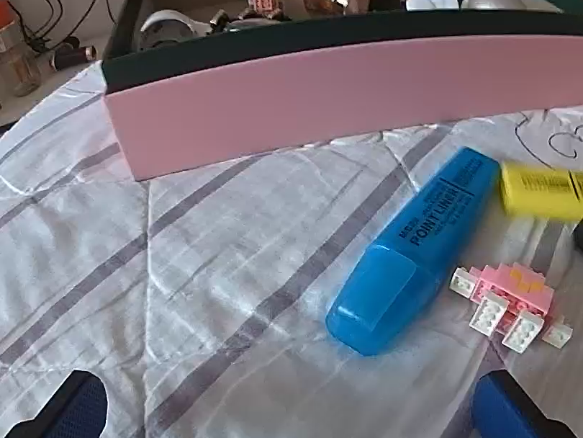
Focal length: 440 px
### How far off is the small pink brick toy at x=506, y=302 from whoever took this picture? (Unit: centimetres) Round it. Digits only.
11

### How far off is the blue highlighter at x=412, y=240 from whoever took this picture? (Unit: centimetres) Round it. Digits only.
13

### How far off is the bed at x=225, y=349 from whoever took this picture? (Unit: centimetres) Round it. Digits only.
13

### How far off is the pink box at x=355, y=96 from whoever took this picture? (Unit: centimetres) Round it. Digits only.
19

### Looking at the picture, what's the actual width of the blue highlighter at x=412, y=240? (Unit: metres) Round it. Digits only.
0.03

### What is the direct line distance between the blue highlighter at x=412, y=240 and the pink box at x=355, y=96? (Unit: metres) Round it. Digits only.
0.08

